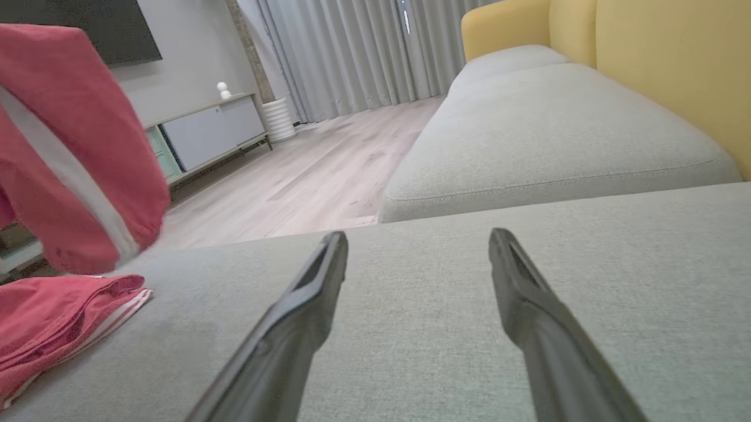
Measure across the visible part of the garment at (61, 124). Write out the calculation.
Physical size ≈ 18.2 cm
Edge pixels: (61, 27), (61, 270)
Apparent size = 270 - 27 = 243 px
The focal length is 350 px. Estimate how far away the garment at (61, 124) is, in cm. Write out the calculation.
Distance from the camera = focal length × physical size / apparent size = 350 × 18.2 / 243 = 26.2 cm
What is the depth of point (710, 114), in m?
0.572
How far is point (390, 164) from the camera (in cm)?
186.3
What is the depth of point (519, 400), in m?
0.188
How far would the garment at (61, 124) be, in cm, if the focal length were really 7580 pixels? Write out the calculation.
Distance from the camera = focal length × physical size / apparent size = 7580 × 18.2 / 243 = 567.7 cm
